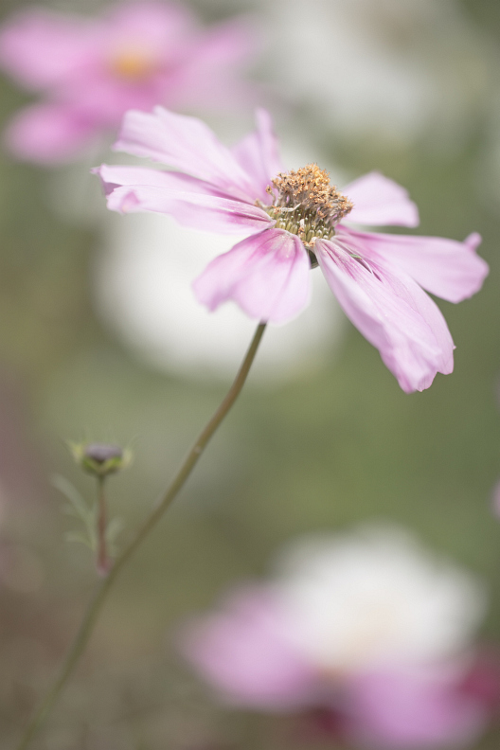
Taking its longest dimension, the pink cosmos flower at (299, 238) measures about 7.5 centimeters.
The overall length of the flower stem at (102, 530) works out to 1.8 centimeters.
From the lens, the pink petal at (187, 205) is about 19.6 centimeters away.
